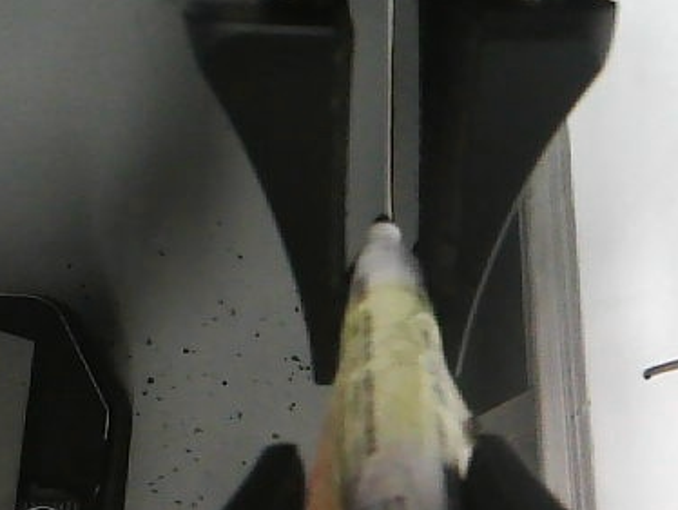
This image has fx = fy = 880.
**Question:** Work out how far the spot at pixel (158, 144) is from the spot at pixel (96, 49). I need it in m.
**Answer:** Around 0.164 metres, point to point.

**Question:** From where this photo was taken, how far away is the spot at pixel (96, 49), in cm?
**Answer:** 126.0 centimetres from the camera.

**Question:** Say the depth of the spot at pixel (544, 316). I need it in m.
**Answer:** Roughly 0.319 metres from the viewpoint.

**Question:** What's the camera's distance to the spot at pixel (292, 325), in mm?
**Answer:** I'd say 1162 millimetres.

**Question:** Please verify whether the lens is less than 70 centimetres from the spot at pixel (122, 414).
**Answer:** No.

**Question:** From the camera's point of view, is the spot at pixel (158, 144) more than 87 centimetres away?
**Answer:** Yes.

